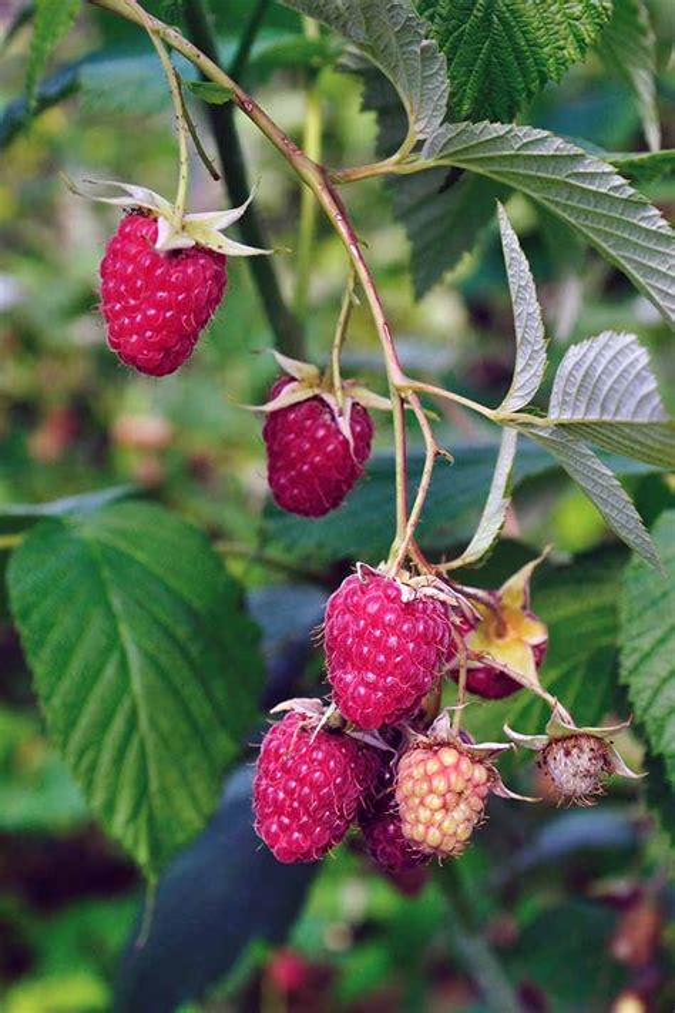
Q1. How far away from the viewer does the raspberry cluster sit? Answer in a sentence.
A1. It's roughly 29 cm from the lens.

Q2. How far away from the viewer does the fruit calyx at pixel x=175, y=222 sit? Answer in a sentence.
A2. It's roughly 29 cm from the lens.

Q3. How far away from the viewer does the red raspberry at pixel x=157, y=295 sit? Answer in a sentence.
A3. It's roughly 29 cm from the lens.

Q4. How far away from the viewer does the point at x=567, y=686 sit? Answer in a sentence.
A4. It's roughly 36 cm from the lens.

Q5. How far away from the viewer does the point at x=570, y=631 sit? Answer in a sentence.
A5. It's roughly 37 cm from the lens.

